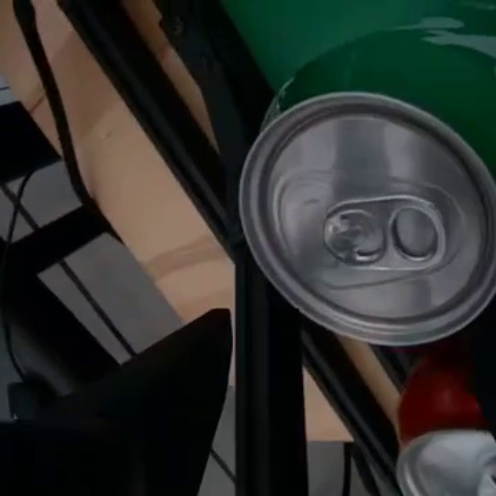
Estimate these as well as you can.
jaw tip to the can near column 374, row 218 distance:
3.6 centimeters
